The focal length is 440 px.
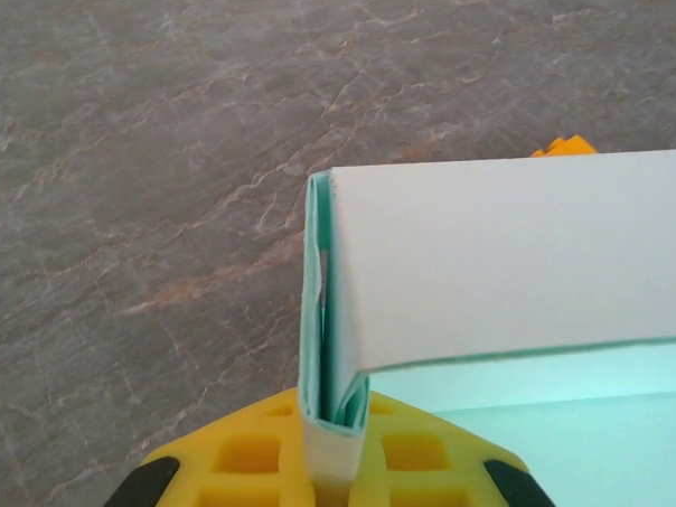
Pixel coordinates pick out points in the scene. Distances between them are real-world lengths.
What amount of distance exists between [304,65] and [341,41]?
31mm

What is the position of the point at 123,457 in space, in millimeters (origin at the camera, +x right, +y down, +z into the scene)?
(-79, 75, 158)

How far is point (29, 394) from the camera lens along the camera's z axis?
0.539 feet

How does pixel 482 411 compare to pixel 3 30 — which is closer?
pixel 482 411

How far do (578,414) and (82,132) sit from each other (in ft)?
0.831

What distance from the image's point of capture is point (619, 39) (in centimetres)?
29.0

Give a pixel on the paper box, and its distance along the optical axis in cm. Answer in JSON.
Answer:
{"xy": [498, 259], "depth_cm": 5.4}

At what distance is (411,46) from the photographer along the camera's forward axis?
0.269m

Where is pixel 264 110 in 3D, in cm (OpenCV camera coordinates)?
(-4.0, -7.8, 23.6)

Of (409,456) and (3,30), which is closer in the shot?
(409,456)

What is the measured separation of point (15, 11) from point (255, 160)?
0.597 feet

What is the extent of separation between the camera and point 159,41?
252 millimetres

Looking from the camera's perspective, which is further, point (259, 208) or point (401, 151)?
point (401, 151)

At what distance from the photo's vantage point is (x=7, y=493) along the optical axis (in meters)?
0.150

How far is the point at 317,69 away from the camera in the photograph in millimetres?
253

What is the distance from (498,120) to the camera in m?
0.249

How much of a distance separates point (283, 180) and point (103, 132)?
97mm

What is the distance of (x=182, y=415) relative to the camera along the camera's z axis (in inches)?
6.55
